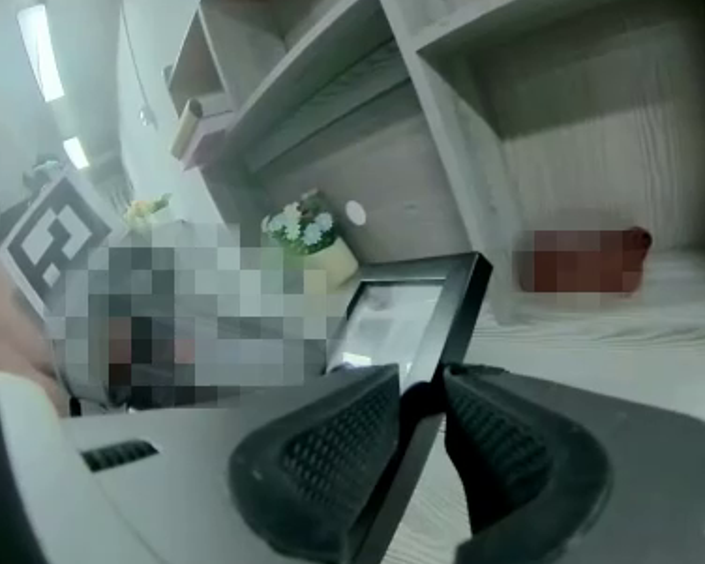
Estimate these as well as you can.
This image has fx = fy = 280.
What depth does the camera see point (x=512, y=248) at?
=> 0.273 m.
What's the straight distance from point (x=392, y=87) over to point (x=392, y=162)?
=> 0.114 m.
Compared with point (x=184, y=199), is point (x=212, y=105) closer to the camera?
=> Yes.
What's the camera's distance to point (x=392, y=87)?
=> 0.316 m.
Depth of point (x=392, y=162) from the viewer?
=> 0.402 m.
